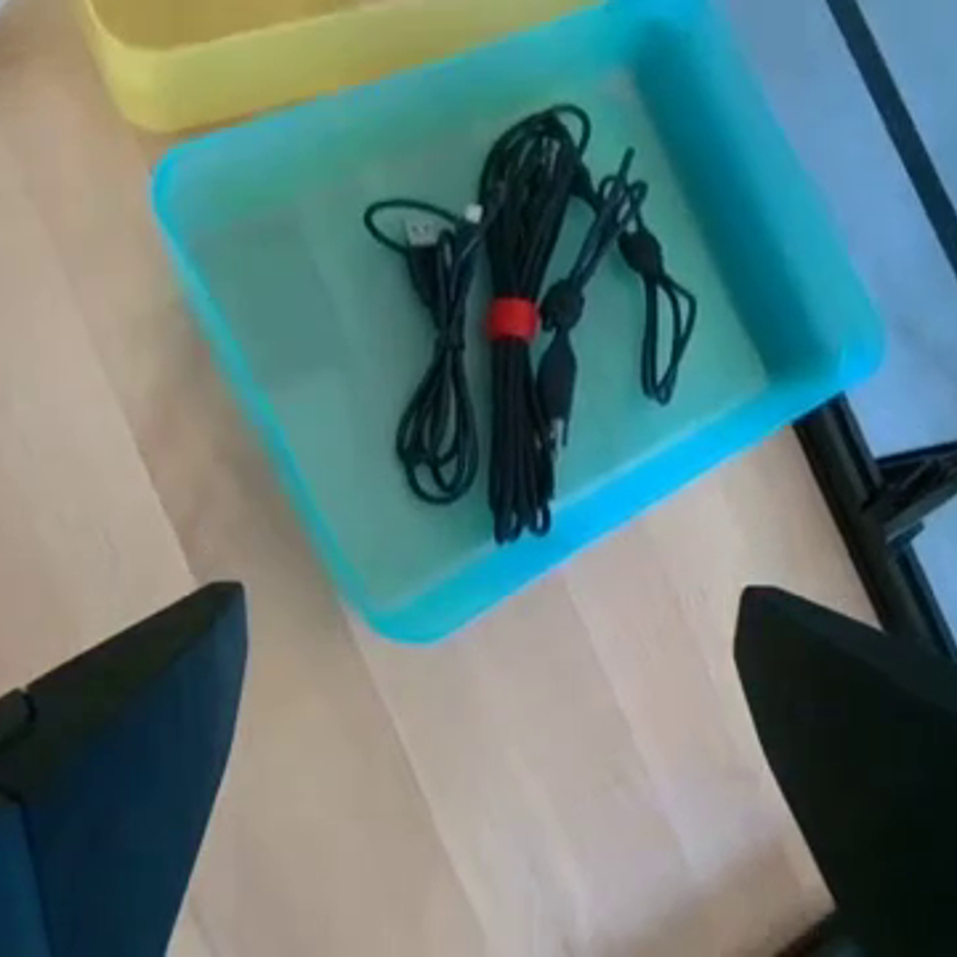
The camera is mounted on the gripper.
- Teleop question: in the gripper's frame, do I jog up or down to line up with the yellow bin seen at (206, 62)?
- You'd move up.
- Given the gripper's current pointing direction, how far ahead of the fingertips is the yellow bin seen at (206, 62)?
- 23.7 centimeters along the approach axis.
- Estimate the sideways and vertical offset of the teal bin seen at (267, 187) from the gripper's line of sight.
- Correction is 7.1 centimeters left and 4.3 centimeters up.
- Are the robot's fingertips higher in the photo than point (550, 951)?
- Yes.
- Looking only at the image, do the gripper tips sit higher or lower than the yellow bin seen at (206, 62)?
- The gripper tips are lower in the image.
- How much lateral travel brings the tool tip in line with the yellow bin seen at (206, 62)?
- Around 8.6 centimeters left.
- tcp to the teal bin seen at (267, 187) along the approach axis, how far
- Estimated 25.9 centimeters.
